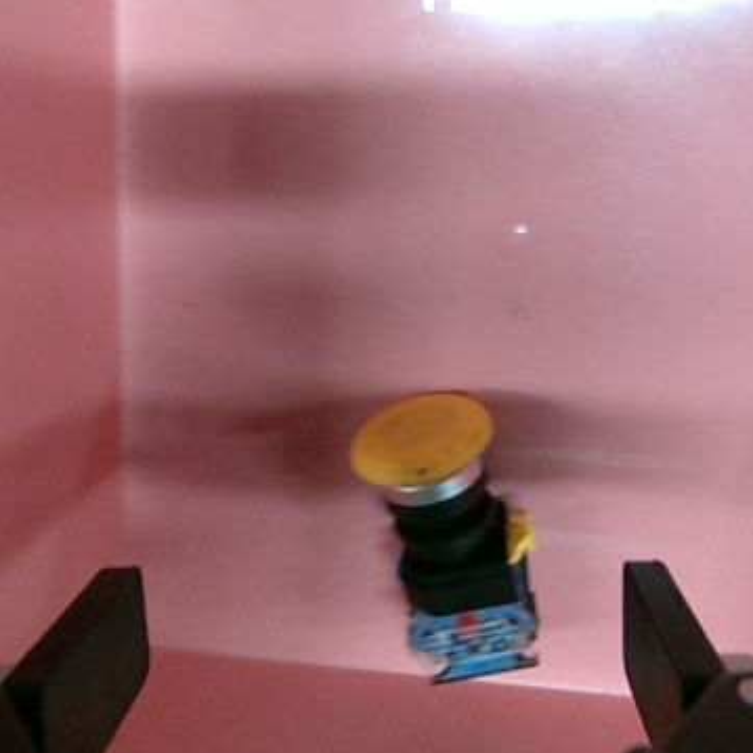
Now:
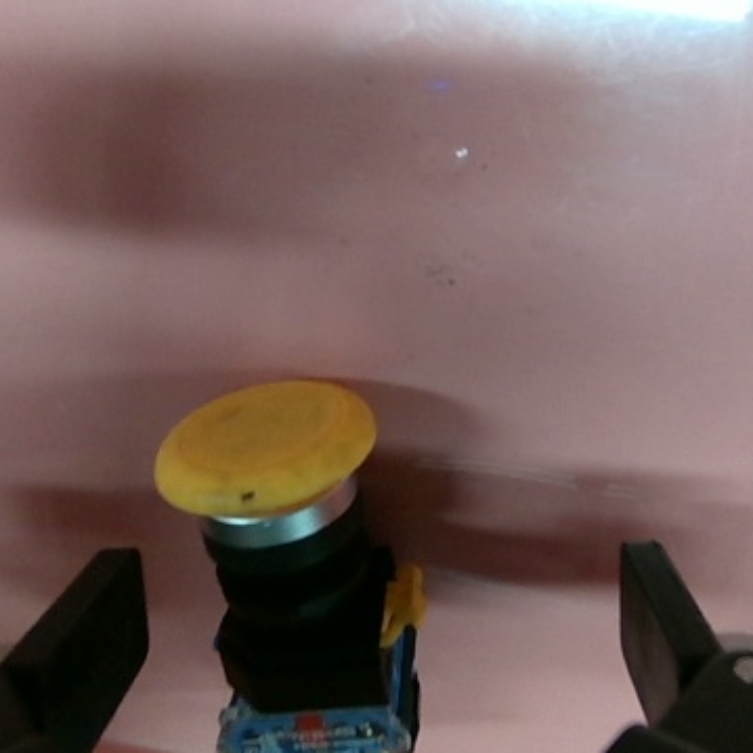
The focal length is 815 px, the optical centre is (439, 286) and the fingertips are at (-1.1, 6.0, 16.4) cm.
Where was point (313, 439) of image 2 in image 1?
[452, 432]
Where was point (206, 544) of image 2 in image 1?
[388, 505]
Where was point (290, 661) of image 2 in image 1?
[454, 576]
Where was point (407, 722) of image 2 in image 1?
[533, 614]
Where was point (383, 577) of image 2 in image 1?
[508, 519]
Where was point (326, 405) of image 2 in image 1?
[457, 410]
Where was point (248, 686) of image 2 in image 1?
[423, 599]
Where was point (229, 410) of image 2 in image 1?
[395, 418]
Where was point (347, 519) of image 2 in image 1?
[479, 483]
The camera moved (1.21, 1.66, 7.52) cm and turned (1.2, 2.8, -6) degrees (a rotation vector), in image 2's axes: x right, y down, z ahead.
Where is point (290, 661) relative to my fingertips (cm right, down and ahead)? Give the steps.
Match in image 1: (454, 576)
Lens distortion: small
Without the rotation = (454, 576) rotated by (-1.2, -2.8, 6) degrees = (383, 594)
Disparity in x = 383 - 290 = 93 px
Pixels from centre = 383 - 439 = -56 px
Depth = (focal length * move right - pixels from centre * move ahead) / disparity = (815 * 1.21 - (-56) * 7.52) / 93 = (986.15 - (-421.12)) / 93 = 1407.27 / 93 = 15.1 cm
Right of the camera = (x - centre x) * depth / focal length = (290 - 439) * 15.1 / 815 = -2.8 cm
Down from the camera = (y - centre y) * depth / focal length = (661 - 286) * 15.1 / 815 = 6.9 cm
From the fingertips = (right, down, depth) - fingertips = (-2.8, 6.9, 15.1) - (-1.1, 6.0, 16.4) = (-1.7, 0.9, -1.3) cm
Between the fingers? yes
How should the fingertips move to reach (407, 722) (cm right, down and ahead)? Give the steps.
Match in image 1: (533, 614)
Lens distortion: small
Without the rotation = (533, 614) rotated by (-1.2, -2.8, 6) degrees = (458, 639)
Disparity in y = 639 - 722 = -83 px
Pixels from centre = 639 - 286 = 353 px
Depth = (focal length * move down - pixels from centre * move ahead) / disparity = (815 * 1.66 - 353 * 7.52) / (-83) = (1352.9 - 2654.56) / (-83) = -1301.66 / (-83) = 15.7 cm
Right of the camera = (x - centre x) * depth / focal length = (407 - 439) * 15.7 / 815 = -0.6 cm
Down from the camera = (y - centre y) * depth / focal length = (722 - 286) * 15.7 / 815 = 8.4 cm
From the fingertips = (right, down, depth) - fingertips = (-0.6, 8.4, 15.7) - (-1.1, 6.0, 16.4) = (0.5, 2.4, -0.7) cm
Between the fingers? no
